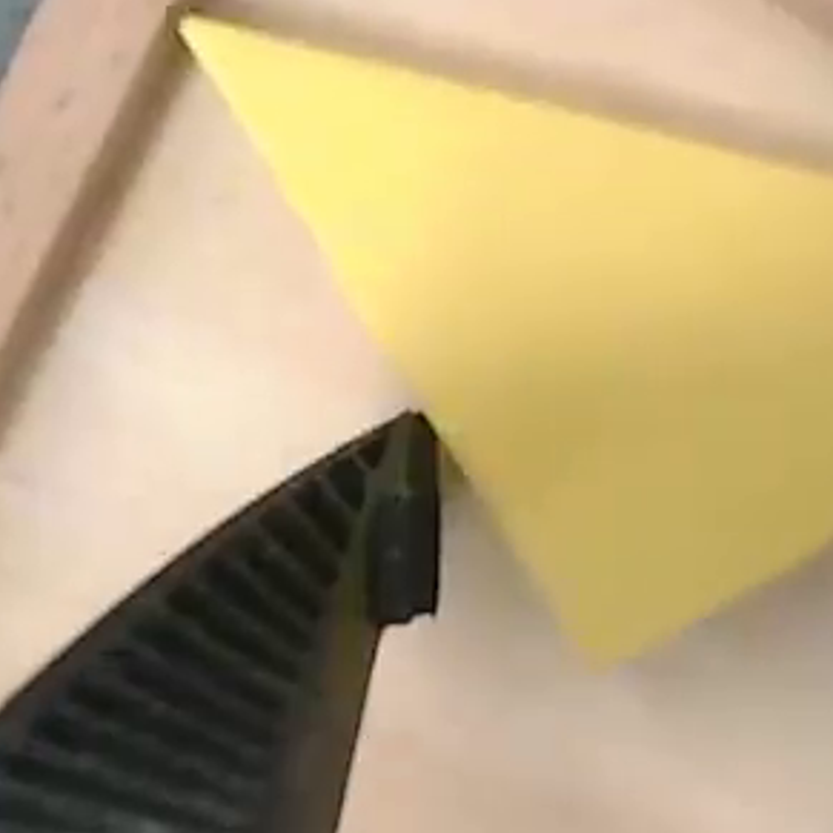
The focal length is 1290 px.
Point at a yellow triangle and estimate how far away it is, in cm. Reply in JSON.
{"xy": [691, 356], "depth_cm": 11.5}
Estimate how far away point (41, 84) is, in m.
0.119
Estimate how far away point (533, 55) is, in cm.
12.3
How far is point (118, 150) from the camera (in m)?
0.122
